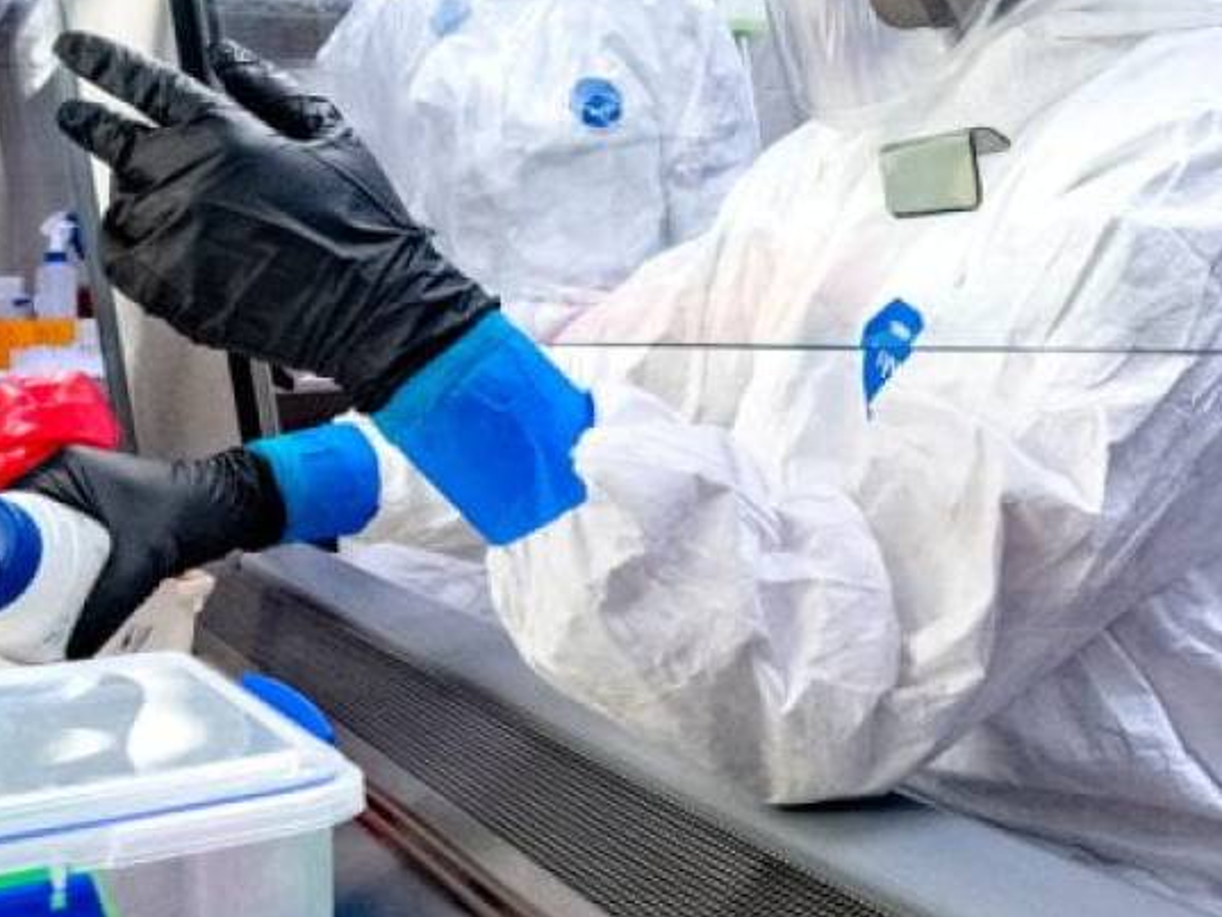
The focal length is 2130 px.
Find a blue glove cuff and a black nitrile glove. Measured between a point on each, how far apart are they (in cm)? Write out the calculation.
Blue glove cuff: pixel (494, 431), depth ≈ 82.9 cm
Black nitrile glove: pixel (262, 224), depth ≈ 86.8 cm
Offset across the image ≈ 12.9 cm
Depth offset = 86.8 − 82.9 = 3.9 cm
Straight-line distance = √(offset across the image² + depth offset²) = √(12.9² + 3.9²) = 13.5 cm
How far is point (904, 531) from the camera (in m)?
0.824
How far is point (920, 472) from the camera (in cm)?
82.3
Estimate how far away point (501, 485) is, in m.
0.823
